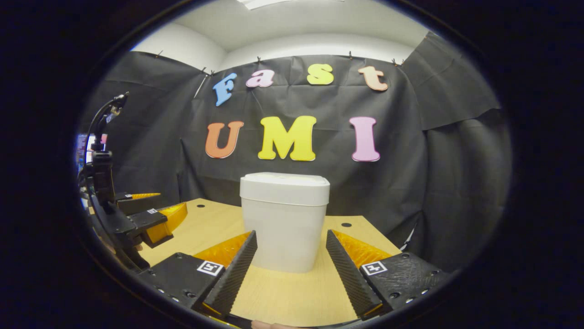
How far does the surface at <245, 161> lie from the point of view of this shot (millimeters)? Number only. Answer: 915
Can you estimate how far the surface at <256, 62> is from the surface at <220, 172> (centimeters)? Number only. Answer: 112.4
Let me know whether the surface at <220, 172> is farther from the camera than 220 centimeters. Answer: No
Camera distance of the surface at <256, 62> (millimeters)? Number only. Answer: 972
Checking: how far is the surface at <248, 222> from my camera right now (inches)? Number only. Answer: 12.2
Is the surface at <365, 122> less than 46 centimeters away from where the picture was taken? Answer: No
